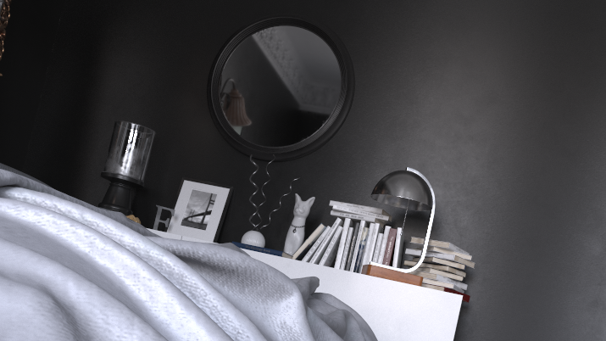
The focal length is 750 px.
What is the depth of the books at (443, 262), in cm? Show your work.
Endpoints: (424, 259), (467, 267)
Real span: about 23.5 cm
Span in pixels = sqrt((467 - 424)^2 + (267 - 259)^2) = 44 px
Distance = focal length * real span / span in pixels = 750 * 23.5 / 44 = 400.6 cm
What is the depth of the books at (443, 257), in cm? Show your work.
Endpoints: (406, 248), (474, 264)
Real span: about 38.1 cm
Span in pixels = sqrt((474 - 406)^2 + (264 - 248)^2) = 70 px
Distance = focal length * real span / span in pixels = 750 * 38.1 / 70 = 408.2 cm
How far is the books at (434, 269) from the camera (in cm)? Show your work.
Endpoints: (404, 261), (465, 275)
Real span: about 34.0 cm
Span in pixels = sqrt((465 - 404)^2 + (275 - 261)^2) = 63 px
Distance = focal length * real span / span in pixels = 750 * 34.0 / 63 = 404.8 cm
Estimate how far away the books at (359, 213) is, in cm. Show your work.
Endpoints: (331, 208), (390, 217)
Real span: about 33.1 cm
Span in pixels = sqrt((390 - 331)^2 + (217 - 208)^2) = 60 px
Distance = focal length * real span / span in pixels = 750 * 33.1 / 60 = 413.8 cm
